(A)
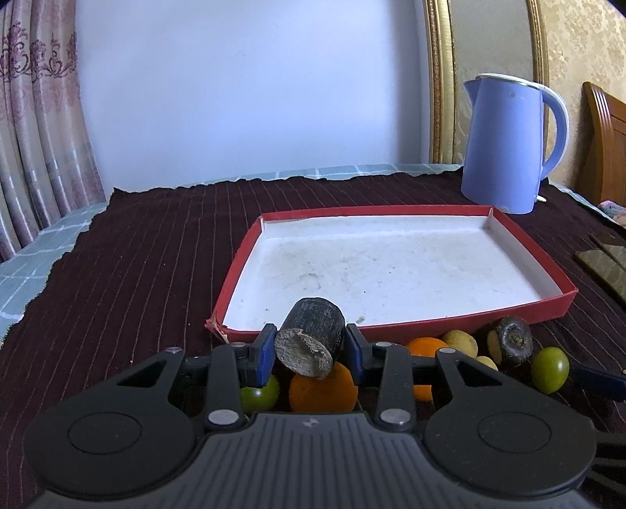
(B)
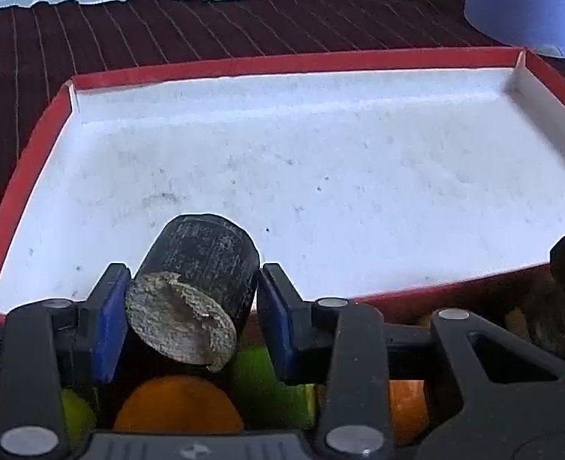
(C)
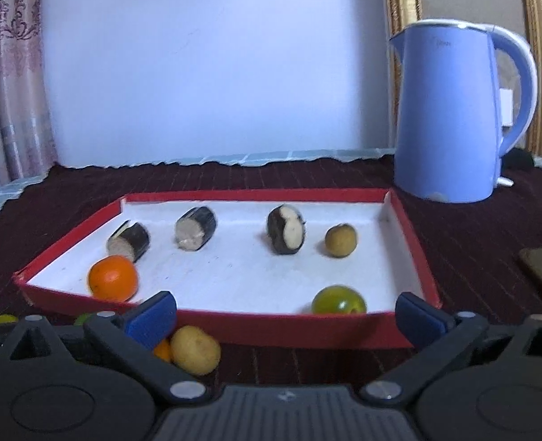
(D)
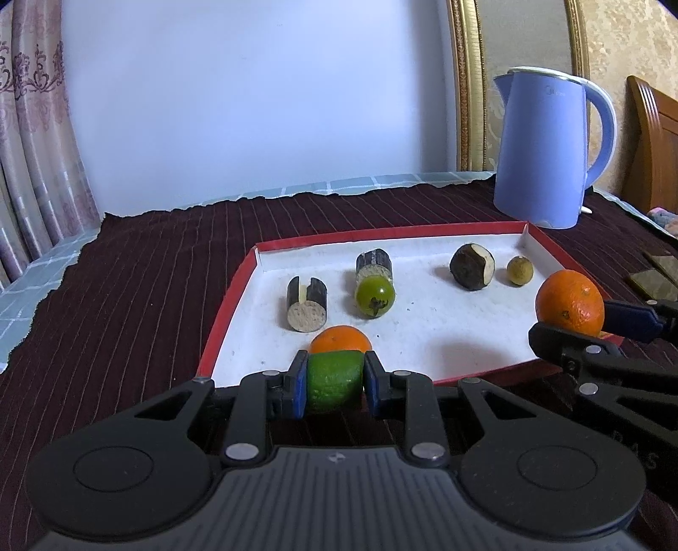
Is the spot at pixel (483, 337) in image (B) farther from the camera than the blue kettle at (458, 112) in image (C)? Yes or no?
No
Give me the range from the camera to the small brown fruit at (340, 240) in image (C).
Around 275 millimetres
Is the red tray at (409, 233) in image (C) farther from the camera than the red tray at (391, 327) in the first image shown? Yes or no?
Yes
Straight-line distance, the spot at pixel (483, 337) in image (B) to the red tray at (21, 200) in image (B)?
Around 222 millimetres
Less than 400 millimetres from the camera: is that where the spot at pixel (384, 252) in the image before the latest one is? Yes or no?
Yes
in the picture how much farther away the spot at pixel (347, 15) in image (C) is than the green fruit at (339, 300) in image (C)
Around 530 millimetres
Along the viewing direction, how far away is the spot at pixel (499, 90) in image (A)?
Around 330 millimetres
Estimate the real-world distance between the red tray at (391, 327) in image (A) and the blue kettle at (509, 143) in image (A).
Around 392 millimetres
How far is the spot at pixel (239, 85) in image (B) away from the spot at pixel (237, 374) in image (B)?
Around 208 millimetres
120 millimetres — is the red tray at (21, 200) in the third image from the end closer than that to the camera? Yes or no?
No
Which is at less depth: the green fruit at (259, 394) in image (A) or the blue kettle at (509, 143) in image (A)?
The green fruit
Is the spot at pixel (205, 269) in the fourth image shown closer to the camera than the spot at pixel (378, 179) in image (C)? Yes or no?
Yes
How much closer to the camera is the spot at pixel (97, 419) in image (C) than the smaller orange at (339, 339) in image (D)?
153 millimetres
